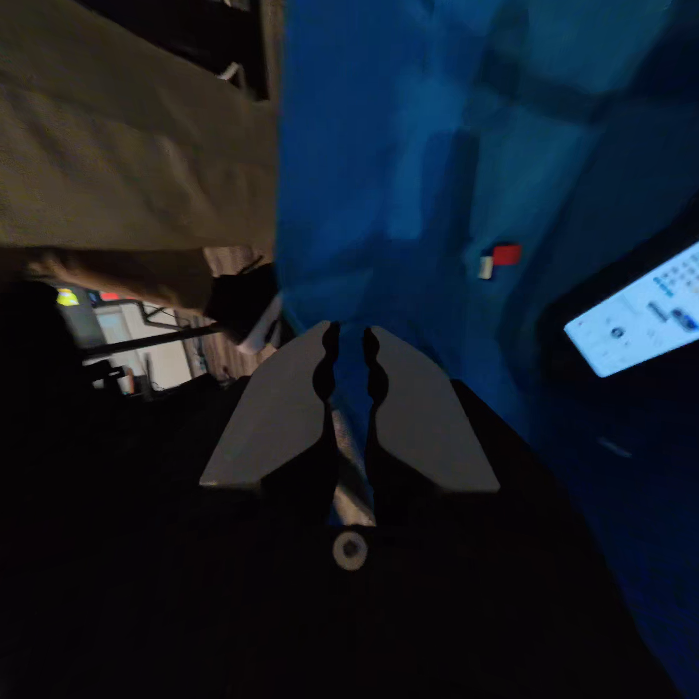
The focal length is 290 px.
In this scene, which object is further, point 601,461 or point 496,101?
point 601,461

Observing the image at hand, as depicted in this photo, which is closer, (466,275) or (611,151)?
(611,151)

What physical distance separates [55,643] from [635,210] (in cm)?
60.5

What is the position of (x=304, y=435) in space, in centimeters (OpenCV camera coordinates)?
(-1.1, 2.2, 7.4)

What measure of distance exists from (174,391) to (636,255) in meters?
0.597

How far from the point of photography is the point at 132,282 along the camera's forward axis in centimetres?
52.7

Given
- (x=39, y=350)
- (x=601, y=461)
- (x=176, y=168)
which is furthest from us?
(x=39, y=350)

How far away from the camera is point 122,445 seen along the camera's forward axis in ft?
1.174

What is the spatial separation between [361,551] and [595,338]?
307 millimetres

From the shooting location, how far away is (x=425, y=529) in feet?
0.178

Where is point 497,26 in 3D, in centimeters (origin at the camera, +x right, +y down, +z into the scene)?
(10.3, -22.4, 20.3)

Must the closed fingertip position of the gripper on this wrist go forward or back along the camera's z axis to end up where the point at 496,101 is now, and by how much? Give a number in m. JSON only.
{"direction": "forward", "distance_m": 0.095}

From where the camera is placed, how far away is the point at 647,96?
212 mm

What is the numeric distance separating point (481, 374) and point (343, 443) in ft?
0.681

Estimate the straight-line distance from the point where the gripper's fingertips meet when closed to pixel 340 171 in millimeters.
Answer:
123

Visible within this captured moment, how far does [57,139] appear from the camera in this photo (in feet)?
0.575

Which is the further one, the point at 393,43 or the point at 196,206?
the point at 196,206

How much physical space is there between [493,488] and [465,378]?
0.305m

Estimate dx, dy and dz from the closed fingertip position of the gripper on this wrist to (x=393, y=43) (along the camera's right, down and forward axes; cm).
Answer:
(2.6, -17.3, 3.1)

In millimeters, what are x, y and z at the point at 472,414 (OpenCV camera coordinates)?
(34, 18, 81)

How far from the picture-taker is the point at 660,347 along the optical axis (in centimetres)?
22.7

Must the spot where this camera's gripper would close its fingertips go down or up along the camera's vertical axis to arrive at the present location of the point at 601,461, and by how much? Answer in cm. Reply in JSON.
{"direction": "down", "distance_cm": 11.9}

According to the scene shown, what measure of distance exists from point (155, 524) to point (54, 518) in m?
0.346

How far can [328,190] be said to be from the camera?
0.659 feet

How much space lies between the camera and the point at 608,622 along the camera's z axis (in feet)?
0.148

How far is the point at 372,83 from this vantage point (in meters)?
0.177

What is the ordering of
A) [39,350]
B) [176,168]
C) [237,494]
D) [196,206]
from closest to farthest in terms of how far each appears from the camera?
[237,494] < [176,168] < [196,206] < [39,350]
